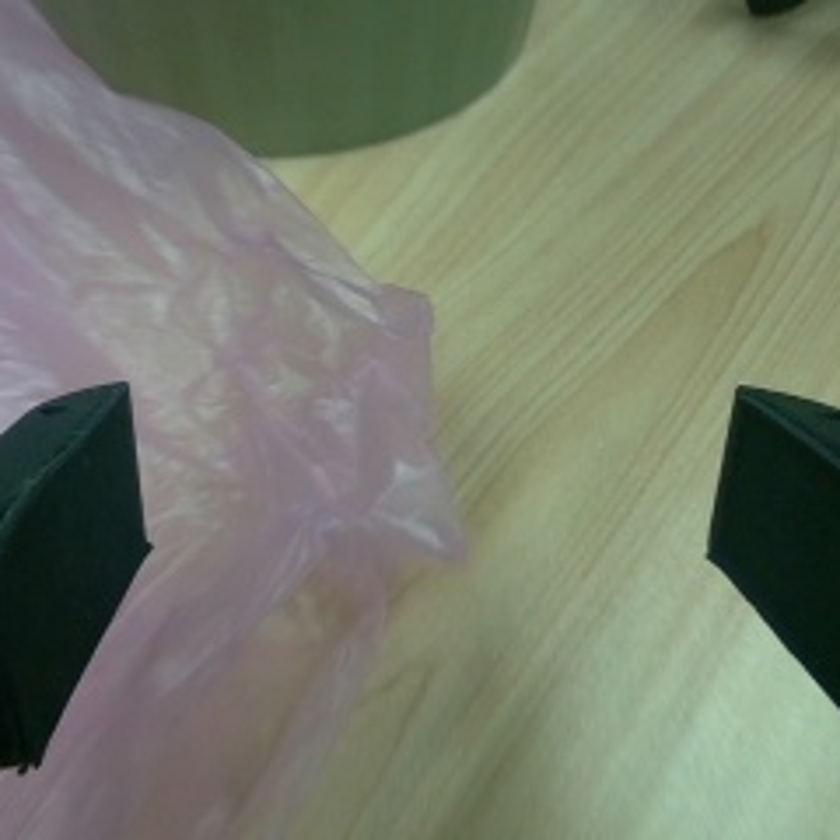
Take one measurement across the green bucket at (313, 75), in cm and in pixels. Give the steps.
True size ≈ 11.6 cm
Edge pixels: (106, 77), (498, 77)
Size in pixels = 498 - 106 = 392 px
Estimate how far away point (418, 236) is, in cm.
20.4
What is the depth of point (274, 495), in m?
0.160
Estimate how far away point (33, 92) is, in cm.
21.5
